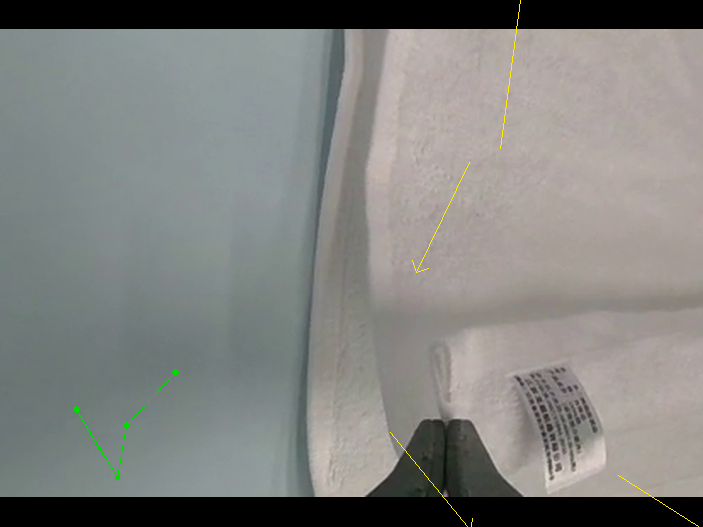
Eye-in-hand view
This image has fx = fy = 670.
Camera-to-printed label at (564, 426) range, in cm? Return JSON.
{"answer_cm": 17.7}
